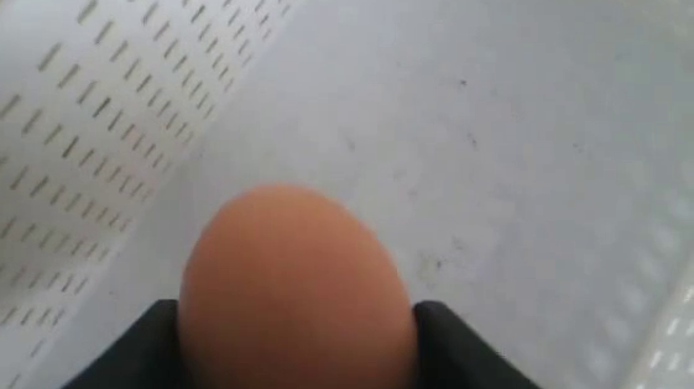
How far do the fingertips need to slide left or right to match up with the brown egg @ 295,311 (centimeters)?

left 0.2

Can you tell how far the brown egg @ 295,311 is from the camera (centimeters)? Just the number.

9.2

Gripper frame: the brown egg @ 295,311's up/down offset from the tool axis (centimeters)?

up 2.2

